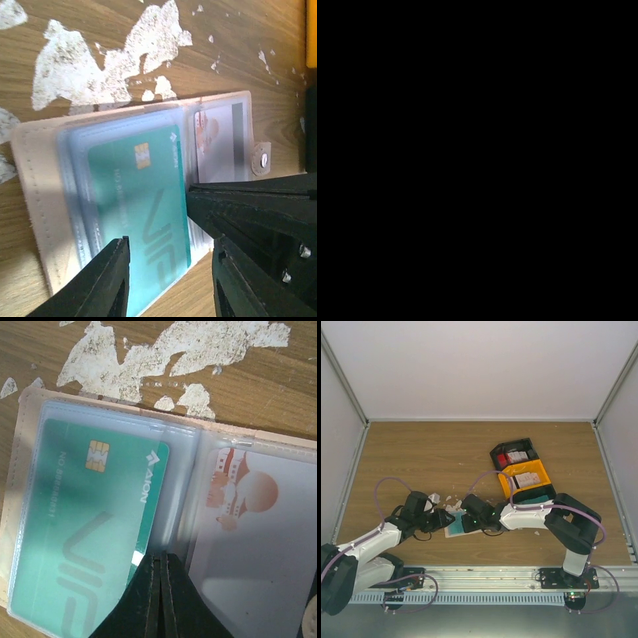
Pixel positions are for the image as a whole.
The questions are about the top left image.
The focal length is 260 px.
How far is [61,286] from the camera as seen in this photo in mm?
104

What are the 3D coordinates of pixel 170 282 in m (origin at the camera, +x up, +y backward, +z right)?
(-0.067, -0.139, 0.007)

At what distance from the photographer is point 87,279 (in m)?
0.07

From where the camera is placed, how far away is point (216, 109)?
6.26 inches

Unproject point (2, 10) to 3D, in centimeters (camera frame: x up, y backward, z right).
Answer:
(4.8, -8.6, -5.1)

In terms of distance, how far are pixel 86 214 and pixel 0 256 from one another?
0.03 metres

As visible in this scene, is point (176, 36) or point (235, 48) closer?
point (176, 36)

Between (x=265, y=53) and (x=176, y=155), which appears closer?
(x=176, y=155)

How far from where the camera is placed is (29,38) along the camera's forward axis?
0.301 feet

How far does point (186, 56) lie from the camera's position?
0.475 ft

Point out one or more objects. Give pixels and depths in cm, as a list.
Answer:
- open card holder (34, 179): 9.3 cm

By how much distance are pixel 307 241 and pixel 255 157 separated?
8.9 cm

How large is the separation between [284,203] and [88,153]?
0.09 meters

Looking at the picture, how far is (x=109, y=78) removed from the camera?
0.375 feet

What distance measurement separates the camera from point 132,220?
11.6cm

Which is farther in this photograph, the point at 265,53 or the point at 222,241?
the point at 265,53

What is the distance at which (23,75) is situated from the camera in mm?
92

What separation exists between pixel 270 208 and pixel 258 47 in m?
0.14
